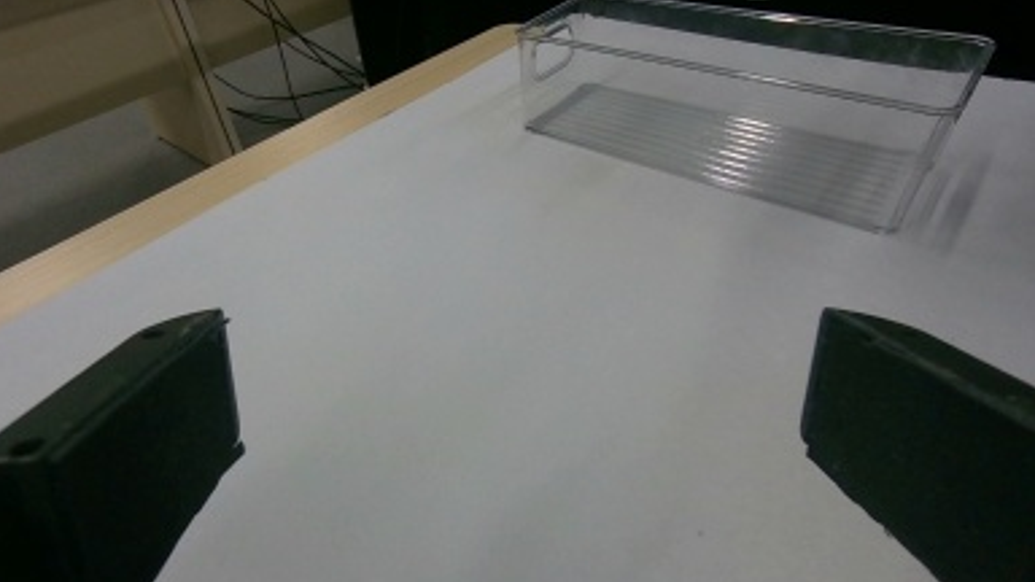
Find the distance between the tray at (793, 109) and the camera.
Around 0.32 meters.

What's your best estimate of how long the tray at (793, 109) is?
It's about 0.26 meters long.

